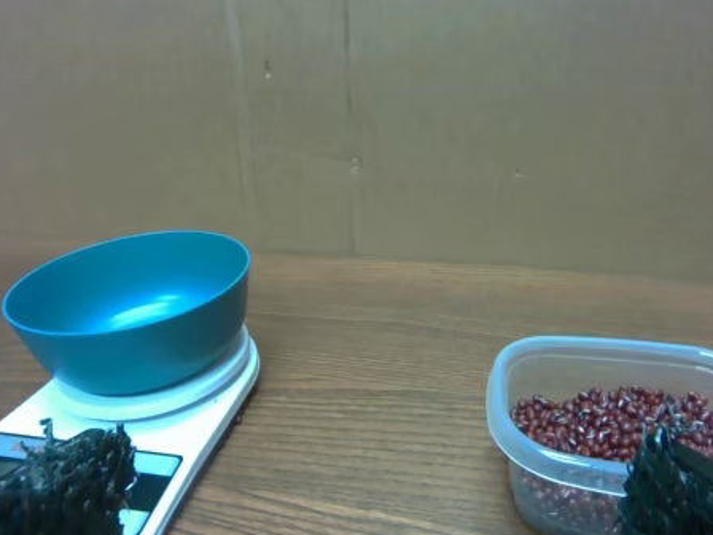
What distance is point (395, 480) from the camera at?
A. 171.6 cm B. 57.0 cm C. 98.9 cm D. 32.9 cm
D

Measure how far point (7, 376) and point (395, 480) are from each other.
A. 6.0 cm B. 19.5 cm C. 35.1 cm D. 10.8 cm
C

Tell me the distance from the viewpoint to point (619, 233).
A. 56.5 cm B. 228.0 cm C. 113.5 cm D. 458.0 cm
A

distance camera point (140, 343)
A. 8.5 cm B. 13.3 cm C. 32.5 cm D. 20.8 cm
C

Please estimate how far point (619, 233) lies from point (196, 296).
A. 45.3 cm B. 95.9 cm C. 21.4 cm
A

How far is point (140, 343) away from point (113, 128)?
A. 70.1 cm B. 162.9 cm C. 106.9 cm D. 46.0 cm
D

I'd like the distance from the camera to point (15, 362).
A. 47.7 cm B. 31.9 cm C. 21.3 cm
A

